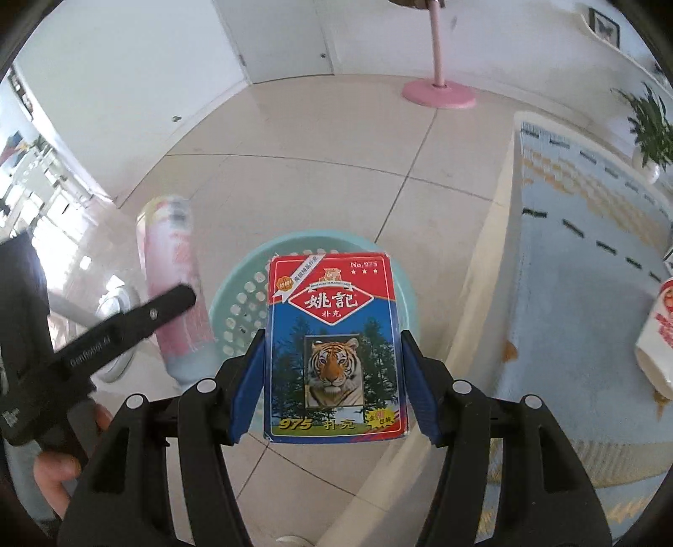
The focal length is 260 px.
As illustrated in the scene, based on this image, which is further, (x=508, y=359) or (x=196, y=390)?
(x=508, y=359)

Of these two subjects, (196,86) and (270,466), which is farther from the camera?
(196,86)

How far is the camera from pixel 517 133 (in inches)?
7.37

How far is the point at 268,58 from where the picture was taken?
134.8 centimetres

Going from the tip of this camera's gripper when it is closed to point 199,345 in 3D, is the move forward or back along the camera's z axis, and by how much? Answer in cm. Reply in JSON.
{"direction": "forward", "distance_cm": 3.3}

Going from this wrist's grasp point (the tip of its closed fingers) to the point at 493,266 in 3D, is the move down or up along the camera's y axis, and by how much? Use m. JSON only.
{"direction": "up", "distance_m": 0.041}

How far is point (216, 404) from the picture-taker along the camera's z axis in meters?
0.070

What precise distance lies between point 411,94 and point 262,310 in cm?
116.0

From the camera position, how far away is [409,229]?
0.623 m

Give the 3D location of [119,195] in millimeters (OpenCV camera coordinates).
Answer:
(-1366, -488, 1153)

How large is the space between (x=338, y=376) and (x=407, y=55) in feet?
5.220

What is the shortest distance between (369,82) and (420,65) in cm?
32.0

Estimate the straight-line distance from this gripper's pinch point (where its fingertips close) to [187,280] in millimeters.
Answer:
115

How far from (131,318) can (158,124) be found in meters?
1.818

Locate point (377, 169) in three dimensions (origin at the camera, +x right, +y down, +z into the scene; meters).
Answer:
(0.129, -0.324, 0.759)

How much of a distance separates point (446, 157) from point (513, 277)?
2.477ft

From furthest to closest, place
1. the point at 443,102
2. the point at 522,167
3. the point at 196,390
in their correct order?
the point at 443,102 > the point at 522,167 > the point at 196,390

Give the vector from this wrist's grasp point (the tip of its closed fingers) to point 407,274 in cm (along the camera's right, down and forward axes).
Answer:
(15.9, -3.4, 43.6)

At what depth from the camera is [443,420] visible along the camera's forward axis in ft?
0.215

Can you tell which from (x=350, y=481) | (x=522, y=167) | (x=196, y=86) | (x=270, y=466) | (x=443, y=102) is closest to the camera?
(x=522, y=167)

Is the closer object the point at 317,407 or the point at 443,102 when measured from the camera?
the point at 317,407

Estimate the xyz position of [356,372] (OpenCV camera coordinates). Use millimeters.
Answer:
(9, 42, 105)

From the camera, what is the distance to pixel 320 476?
0.394m

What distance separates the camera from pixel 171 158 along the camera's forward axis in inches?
48.61

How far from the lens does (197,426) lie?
56 mm

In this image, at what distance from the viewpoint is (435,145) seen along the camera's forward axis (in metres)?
0.771

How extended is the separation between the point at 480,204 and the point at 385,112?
620 millimetres
